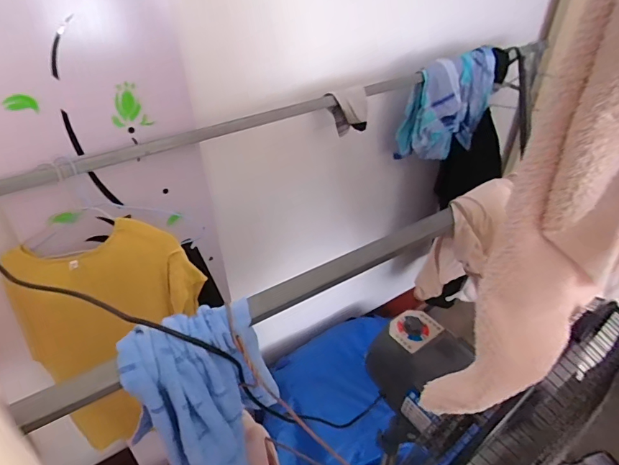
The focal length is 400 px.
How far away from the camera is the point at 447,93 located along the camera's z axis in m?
1.054

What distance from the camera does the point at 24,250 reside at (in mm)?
751

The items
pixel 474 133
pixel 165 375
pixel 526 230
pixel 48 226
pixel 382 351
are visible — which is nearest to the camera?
pixel 526 230

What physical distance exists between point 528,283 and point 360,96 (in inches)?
27.47

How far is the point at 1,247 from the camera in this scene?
2.426 ft

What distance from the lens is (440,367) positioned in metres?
0.621

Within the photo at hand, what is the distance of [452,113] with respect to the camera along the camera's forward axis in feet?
3.643

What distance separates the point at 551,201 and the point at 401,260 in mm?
1263

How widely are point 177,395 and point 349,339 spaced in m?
1.120

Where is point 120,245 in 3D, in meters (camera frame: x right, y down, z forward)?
(-0.357, 0.024, 0.746)

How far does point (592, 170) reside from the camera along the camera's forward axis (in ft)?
0.925

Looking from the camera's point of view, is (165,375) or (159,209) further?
(159,209)

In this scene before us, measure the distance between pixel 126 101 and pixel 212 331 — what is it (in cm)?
55.6

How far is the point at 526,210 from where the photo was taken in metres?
0.326

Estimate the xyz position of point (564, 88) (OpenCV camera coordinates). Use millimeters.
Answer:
(174, -98, 287)

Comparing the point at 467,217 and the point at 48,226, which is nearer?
the point at 467,217

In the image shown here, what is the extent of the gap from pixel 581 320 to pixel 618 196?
163mm

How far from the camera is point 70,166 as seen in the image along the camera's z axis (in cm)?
70.7

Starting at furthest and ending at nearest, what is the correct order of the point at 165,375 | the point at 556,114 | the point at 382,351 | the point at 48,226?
the point at 48,226, the point at 382,351, the point at 165,375, the point at 556,114

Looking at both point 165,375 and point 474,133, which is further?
point 474,133

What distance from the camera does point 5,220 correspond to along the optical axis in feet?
2.409

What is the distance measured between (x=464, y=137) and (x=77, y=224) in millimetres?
1066

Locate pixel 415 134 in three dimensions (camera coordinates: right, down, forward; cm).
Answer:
(29.4, -27.3, 114.2)
